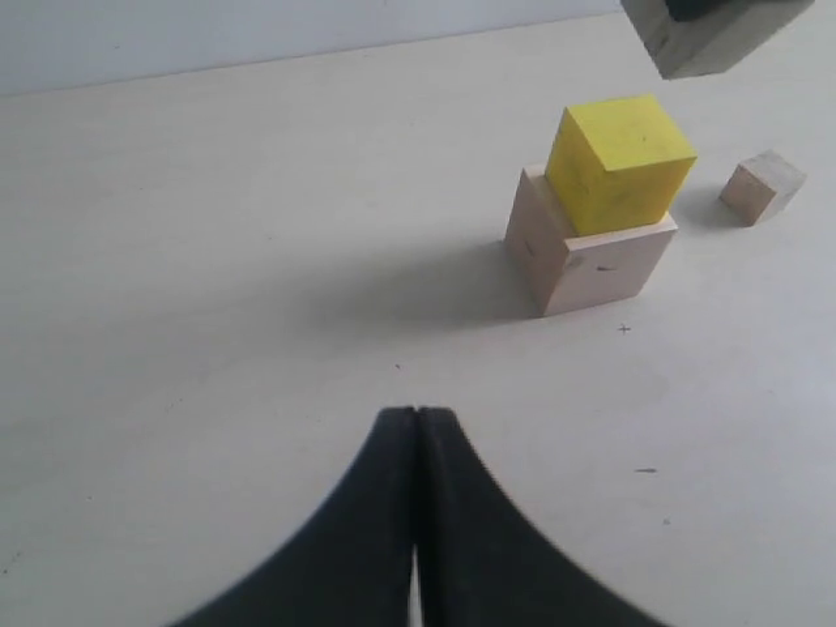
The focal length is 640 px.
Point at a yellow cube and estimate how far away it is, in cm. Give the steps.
Pixel: (622, 157)
Opposite edges: (548, 176), (694, 151)
Apparent size = √((694 - 548)² + (176 - 151)²) = 148 px
Actual size ≈ 9.2 cm
Distance = focal length × actual size / apparent size = 640 × 9.2 / 148 = 39.8 cm
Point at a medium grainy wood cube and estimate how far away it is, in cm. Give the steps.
Pixel: (764, 183)
Opposite edges: (737, 169), (786, 206)
Apparent size = √((786 - 737)² + (206 - 169)²) = 61 px
Actual size ≈ 5.1 cm
Distance = focal length × actual size / apparent size = 640 × 5.1 / 61 = 53.5 cm
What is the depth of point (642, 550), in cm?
38.0
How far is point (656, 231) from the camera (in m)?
0.425
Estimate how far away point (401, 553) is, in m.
0.074
